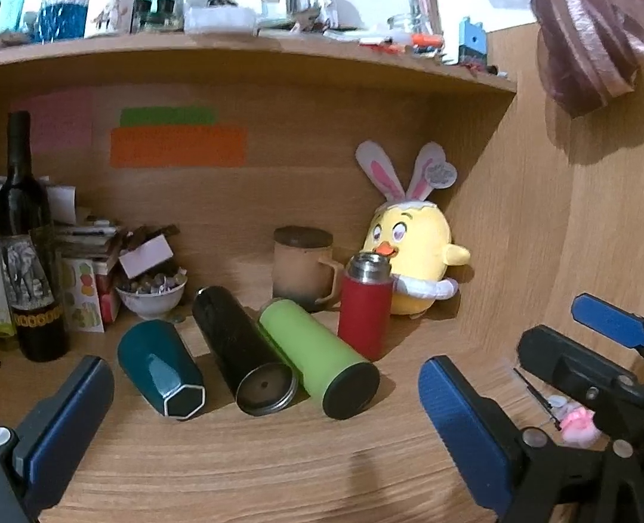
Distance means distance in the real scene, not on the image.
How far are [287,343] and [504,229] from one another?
0.329 meters

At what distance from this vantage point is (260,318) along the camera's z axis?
1.471ft

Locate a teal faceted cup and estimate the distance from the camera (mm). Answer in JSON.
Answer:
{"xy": [159, 373], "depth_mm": 296}

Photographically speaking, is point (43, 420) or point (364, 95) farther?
point (364, 95)

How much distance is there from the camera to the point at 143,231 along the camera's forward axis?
468 mm

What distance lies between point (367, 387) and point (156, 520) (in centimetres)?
22.6

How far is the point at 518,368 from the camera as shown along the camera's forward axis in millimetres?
430

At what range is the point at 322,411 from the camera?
35.0cm

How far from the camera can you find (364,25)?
54.5 cm

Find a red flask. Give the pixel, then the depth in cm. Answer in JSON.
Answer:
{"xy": [365, 308], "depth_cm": 41.4}

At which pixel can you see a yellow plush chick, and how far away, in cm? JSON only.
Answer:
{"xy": [416, 257], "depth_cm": 51.1}

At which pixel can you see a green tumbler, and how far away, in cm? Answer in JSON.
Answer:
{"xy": [317, 355], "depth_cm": 34.9}

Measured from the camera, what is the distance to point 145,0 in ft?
1.045

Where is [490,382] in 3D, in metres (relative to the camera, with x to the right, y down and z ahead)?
(0.215, 0.149, 0.409)

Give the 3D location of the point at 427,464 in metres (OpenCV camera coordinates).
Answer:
(0.100, 0.180, 0.285)

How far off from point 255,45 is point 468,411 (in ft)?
1.092

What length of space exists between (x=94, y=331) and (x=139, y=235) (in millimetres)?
151

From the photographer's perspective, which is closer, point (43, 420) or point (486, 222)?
point (43, 420)

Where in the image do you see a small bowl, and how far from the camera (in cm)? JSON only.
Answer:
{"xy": [150, 290], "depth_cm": 45.2}

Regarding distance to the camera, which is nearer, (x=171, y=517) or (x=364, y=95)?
(x=171, y=517)

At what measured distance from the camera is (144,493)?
0.713 ft

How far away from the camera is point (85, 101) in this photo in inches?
16.56

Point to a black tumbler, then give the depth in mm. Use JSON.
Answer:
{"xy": [243, 355], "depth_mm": 335}
